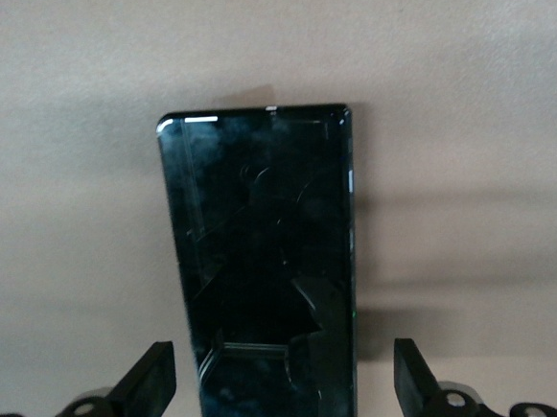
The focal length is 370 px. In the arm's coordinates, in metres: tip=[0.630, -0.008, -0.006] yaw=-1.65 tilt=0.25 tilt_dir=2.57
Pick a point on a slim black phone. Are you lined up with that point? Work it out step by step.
Slim black phone: at (261, 178)
Where the gripper would land: (286, 346)
Gap right in the picture ≈ -0.002 m
Gap up in the picture ≈ 0.080 m
Picture right, in the arm's axes = (cos(yaw), sin(yaw)) = (cos(-1.65), sin(-1.65)) = (-0.079, -0.997)
Picture up, in the arm's axes = (-sin(yaw), cos(yaw)) = (0.997, -0.079)
Move = gap right × picture right + gap up × picture up = -0.002 × (-0.079, -0.997) + 0.080 × (0.997, -0.079) = (0.080, -0.004) m
New position = tip + move = (0.630, -0.008) + (0.080, -0.004) = (0.710, -0.012) m
Length of the move = √(0.080² + (-0.004)²) = 0.080 m
Lined up (within 0.02 m)? 0.080 ≥ 0.02, so no
